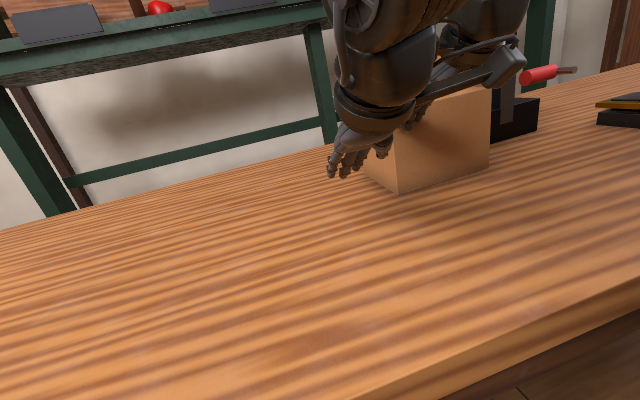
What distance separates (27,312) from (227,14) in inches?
60.45

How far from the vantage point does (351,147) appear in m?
0.296

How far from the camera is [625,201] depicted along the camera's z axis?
0.374 metres

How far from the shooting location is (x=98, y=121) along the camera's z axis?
7.750 ft

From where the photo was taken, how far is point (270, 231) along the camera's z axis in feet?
1.632

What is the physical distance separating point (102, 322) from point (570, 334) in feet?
1.723

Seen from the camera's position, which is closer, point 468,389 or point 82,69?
point 468,389

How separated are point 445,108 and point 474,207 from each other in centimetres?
17.9

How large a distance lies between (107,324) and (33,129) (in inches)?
108.81

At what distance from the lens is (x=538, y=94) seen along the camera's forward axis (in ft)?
3.596

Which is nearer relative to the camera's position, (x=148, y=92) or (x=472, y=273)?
(x=472, y=273)

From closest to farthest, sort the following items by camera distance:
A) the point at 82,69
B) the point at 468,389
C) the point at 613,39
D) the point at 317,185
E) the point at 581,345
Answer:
the point at 468,389 < the point at 581,345 < the point at 317,185 < the point at 82,69 < the point at 613,39

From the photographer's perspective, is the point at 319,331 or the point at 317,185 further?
the point at 317,185

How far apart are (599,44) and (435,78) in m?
4.089

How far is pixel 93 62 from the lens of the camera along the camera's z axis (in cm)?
149.5

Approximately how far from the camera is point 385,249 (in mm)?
383

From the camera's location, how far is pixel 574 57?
125.99 inches

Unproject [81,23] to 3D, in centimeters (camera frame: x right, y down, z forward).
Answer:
(-111.1, -82.2, 131.9)

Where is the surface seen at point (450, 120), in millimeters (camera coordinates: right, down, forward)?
(230, -140, 499)

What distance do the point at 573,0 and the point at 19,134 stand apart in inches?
196.64

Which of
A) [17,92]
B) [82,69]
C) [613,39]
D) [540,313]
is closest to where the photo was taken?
[540,313]

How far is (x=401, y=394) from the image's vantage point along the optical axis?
23.3 cm

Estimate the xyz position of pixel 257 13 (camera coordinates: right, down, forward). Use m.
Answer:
(-0.339, -1.012, 1.536)
